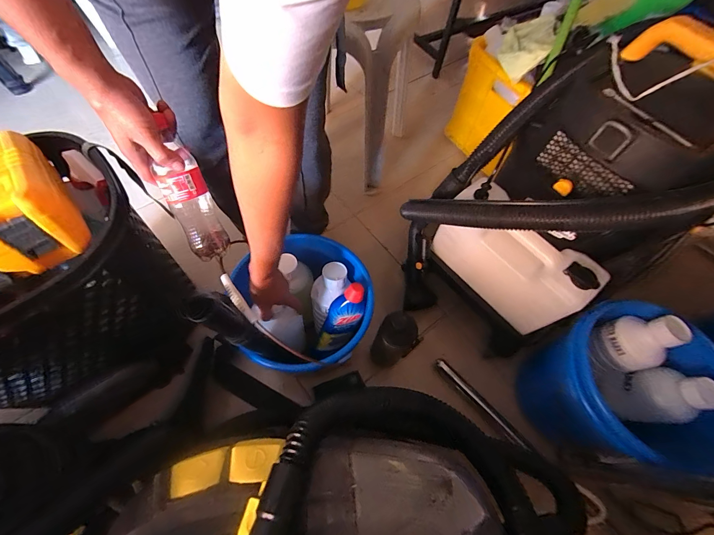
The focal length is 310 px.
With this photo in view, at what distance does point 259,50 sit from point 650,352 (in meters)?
0.71

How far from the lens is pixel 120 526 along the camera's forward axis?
1.037 feet

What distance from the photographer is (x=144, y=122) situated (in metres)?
0.34

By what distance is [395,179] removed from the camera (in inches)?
41.15

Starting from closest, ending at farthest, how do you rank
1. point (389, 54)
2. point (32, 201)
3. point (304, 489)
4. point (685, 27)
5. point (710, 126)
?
point (304, 489), point (32, 201), point (685, 27), point (710, 126), point (389, 54)

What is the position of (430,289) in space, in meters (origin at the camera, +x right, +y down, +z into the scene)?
(0.183, 0.053, 0.769)

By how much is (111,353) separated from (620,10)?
1.37 meters

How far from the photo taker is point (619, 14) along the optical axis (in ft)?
2.51

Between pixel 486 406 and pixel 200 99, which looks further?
pixel 486 406

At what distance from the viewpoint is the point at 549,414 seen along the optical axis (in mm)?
694

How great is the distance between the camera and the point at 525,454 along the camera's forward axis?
511 millimetres

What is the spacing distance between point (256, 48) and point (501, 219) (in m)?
0.41

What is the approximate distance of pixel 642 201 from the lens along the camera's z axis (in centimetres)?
42.0

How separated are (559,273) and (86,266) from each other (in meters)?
0.71

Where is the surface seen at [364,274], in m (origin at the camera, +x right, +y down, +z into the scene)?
(0.015, 0.013, 0.584)

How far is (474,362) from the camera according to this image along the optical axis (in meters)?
0.78

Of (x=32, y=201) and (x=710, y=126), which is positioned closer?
(x=32, y=201)

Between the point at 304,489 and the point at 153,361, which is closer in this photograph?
the point at 304,489

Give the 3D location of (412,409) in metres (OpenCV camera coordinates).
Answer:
(0.082, 0.210, 0.458)

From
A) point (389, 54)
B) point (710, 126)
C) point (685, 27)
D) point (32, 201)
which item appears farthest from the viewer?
point (389, 54)

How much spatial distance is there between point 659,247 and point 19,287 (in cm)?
97.0

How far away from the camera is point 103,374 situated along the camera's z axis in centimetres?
59.1

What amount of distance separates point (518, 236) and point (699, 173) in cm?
22.8
